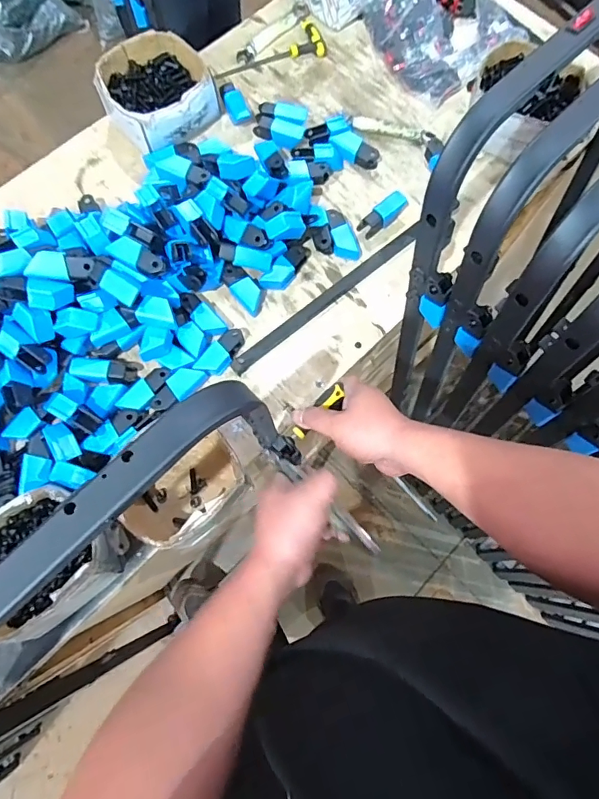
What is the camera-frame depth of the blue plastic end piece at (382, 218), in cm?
72.8
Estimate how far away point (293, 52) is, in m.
0.824
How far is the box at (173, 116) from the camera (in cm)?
77.9
